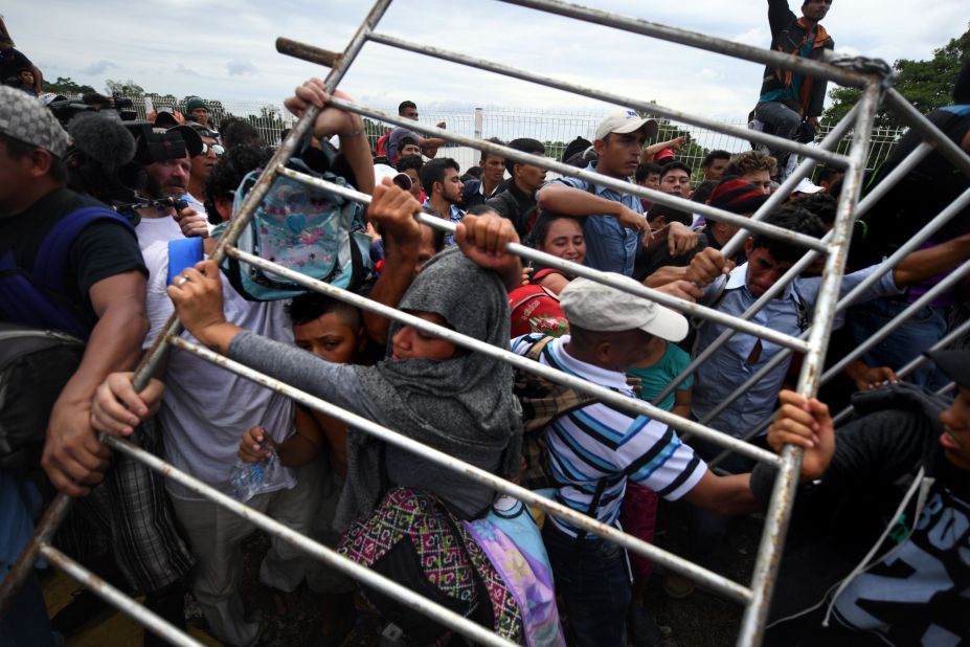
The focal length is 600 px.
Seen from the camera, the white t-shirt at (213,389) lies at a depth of 50.3 inches.
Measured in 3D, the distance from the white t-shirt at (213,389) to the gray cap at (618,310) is 34.0 inches.
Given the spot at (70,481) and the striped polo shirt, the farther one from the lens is the striped polo shirt.
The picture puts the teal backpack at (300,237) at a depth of 44.9 inches.
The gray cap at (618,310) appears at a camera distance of 45.1 inches.
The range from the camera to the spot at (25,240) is 44.0 inches.
